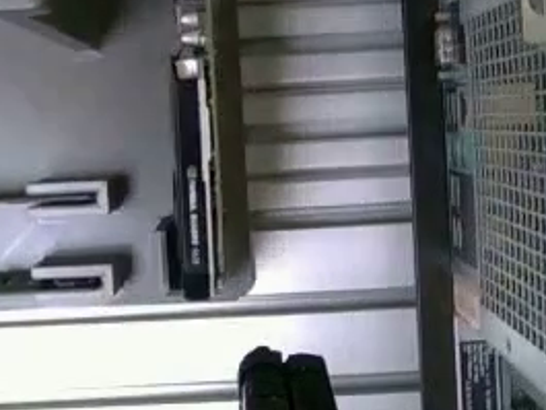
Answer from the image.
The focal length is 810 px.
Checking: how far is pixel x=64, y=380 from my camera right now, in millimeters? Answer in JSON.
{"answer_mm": 378}
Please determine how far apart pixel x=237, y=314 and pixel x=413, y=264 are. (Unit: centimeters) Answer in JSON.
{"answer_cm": 8.3}
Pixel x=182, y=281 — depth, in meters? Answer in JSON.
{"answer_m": 0.329}
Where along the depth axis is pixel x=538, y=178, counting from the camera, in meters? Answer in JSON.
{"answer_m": 0.251}
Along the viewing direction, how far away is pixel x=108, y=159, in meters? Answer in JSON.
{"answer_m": 0.360}
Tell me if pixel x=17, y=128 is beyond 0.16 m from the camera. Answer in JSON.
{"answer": true}
